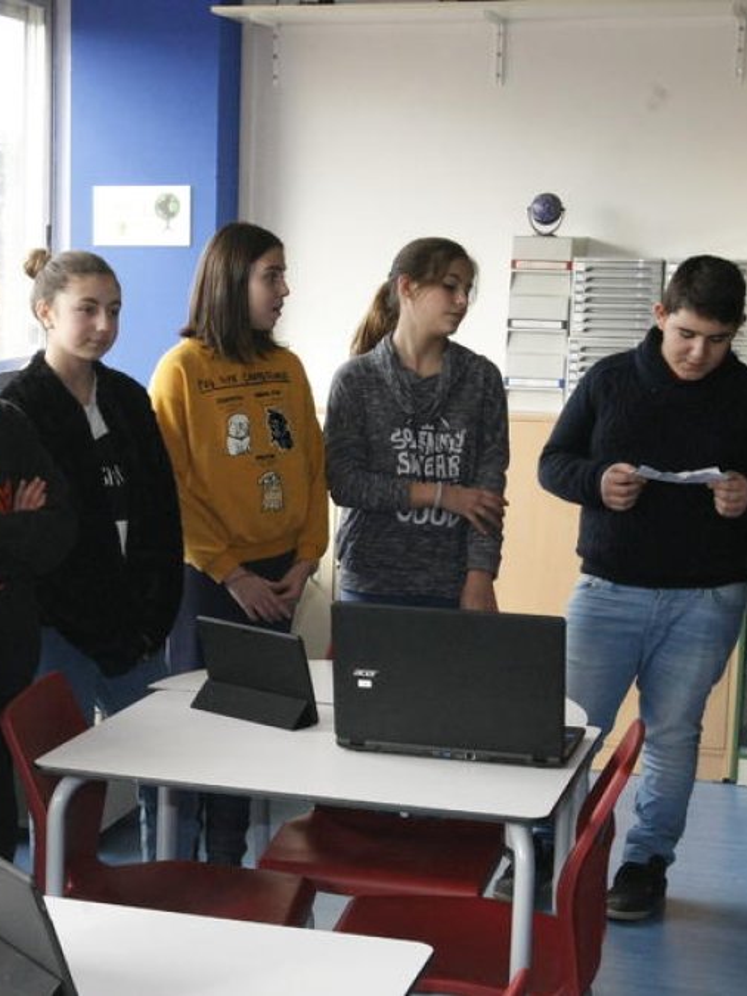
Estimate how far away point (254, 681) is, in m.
3.047
